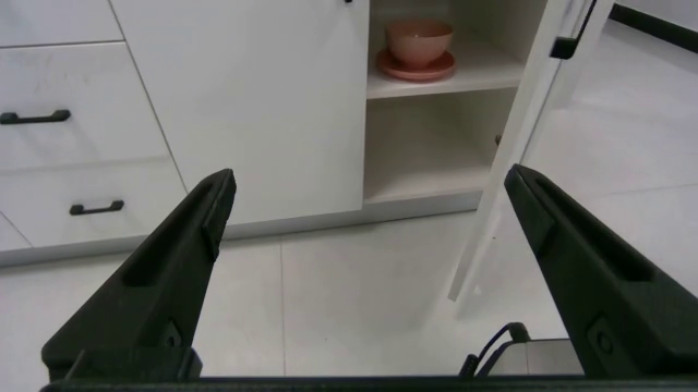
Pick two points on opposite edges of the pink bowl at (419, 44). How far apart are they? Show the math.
Real size ≈ 12.3 cm
Edge pixels: (387, 44), (448, 44)
Size in the image = 448 − 387 = 61 px
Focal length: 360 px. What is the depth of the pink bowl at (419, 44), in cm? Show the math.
Distance from the camera = focal length × real size / size in the image = 360 × 12.3 / 61 = 72.6 cm
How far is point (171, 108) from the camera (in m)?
0.626
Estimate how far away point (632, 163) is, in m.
1.200
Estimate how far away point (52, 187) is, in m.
0.697
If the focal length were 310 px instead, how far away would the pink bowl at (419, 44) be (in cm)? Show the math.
Distance from the camera = focal length × real size / size in the image = 310 × 12.3 / 61 = 62.5 cm
